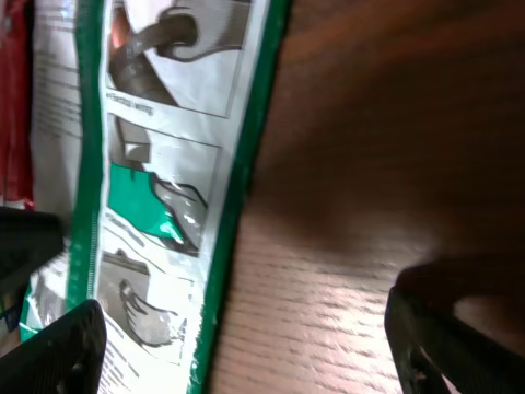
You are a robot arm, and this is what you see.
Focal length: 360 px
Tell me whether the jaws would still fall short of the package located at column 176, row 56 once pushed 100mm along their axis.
no
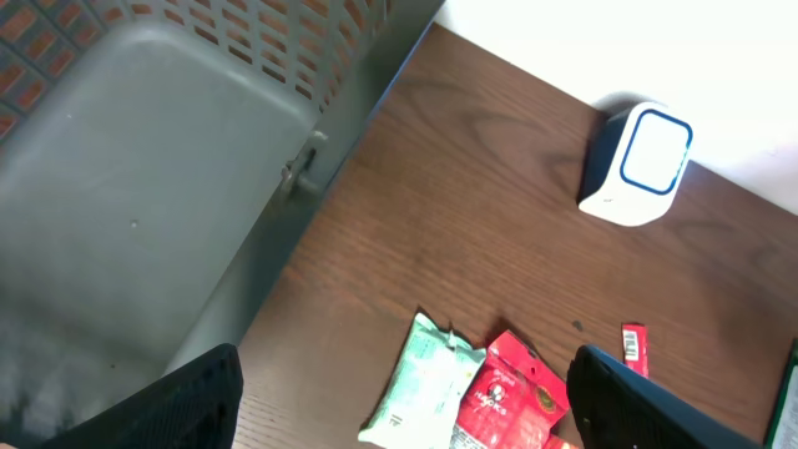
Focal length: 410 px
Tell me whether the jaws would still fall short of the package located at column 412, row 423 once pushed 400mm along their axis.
no
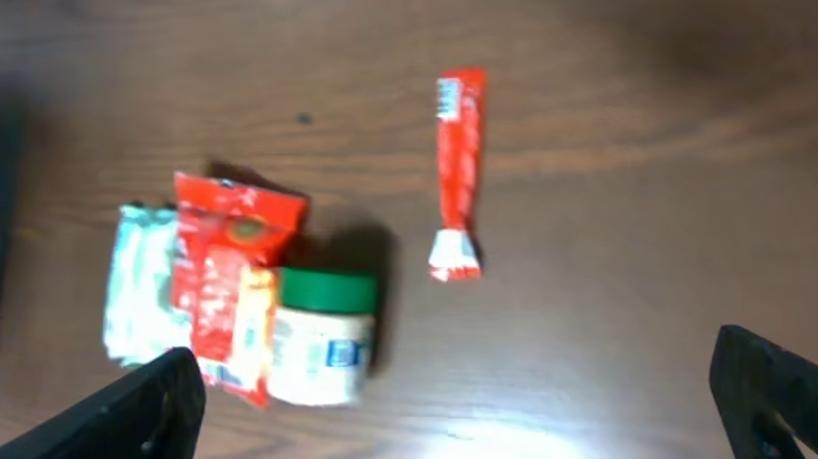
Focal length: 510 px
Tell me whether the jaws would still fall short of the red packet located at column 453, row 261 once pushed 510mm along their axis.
no
